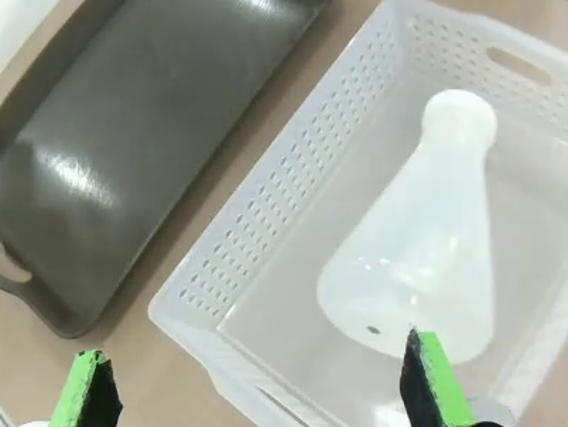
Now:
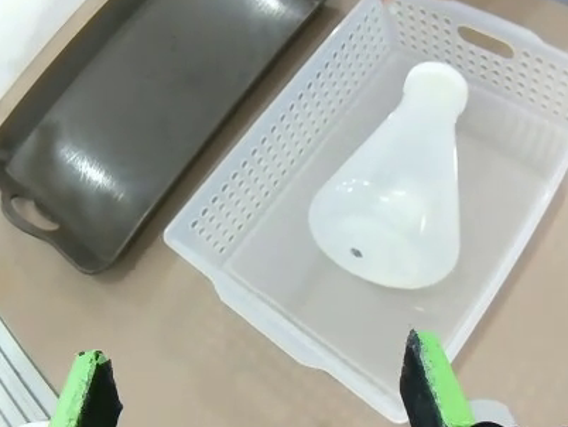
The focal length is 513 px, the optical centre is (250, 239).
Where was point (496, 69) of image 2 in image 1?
[530, 97]
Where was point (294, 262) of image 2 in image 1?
[300, 327]
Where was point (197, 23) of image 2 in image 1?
[178, 33]
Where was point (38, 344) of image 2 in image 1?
[19, 409]
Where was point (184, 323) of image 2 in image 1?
[177, 394]
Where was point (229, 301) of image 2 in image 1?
[230, 397]
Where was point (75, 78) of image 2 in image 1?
[44, 99]
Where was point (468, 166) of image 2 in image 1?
[497, 210]
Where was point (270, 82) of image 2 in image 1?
[265, 106]
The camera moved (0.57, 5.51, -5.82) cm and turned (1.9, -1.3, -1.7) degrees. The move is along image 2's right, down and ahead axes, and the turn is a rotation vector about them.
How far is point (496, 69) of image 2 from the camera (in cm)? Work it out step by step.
Same point in image 1: (530, 97)
Lens distortion: too large to triangulate
Depth ≈ 37.6 cm
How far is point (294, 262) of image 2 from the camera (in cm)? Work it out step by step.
Same point in image 1: (300, 327)
Lens distortion: small
Corrected for the turn = (300, 327) rotated by (-1.9, 1.3, 1.7) degrees = (309, 346)
Parallax in y = 346 − 262 = 84 px
Pixels from centre = 346 − 239 = 107 px
Depth = (focal length × move down − pixels from centre × move ahead) / parallax = (513 × 5.51 − 107 × (-5.82)) / 84 = (2826.63 − (-622.74)) / 84 = 3449.37 / 84 = 41.1 cm
